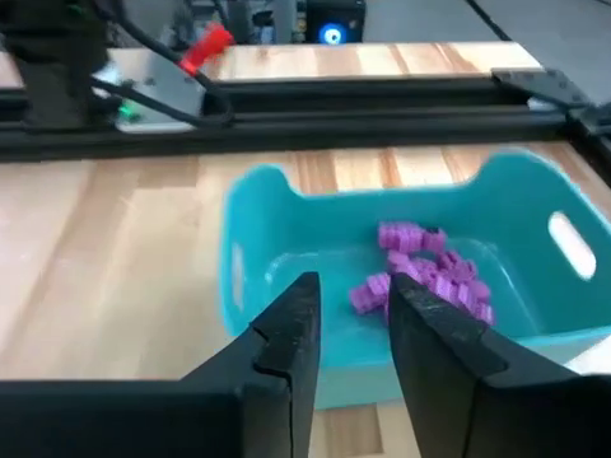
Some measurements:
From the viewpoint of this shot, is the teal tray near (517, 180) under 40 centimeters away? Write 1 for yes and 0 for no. 1
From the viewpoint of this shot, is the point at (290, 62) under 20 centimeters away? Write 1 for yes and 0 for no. 0
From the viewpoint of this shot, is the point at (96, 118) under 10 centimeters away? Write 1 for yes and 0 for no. 0
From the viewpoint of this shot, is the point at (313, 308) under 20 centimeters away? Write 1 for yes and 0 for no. 1
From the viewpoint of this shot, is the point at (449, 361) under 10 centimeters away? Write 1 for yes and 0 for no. 1
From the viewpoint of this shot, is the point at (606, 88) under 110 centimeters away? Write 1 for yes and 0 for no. 0
